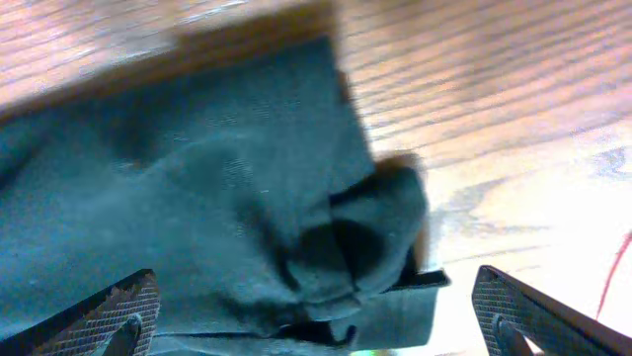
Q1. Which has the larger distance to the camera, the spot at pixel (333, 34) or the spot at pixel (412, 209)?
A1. The spot at pixel (412, 209).

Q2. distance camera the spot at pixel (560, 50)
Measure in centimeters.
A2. ~12.1 cm.

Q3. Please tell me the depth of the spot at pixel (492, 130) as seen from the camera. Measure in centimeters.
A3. ~13.8 cm.

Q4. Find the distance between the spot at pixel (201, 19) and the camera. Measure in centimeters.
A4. ~10.6 cm.

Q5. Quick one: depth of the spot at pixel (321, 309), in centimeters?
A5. ~16.6 cm.

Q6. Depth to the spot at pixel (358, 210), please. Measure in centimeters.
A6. ~14.7 cm.

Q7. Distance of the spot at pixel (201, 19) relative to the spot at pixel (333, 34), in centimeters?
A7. ~4.5 cm.

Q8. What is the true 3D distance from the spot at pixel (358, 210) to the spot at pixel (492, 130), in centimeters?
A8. ~6.8 cm.

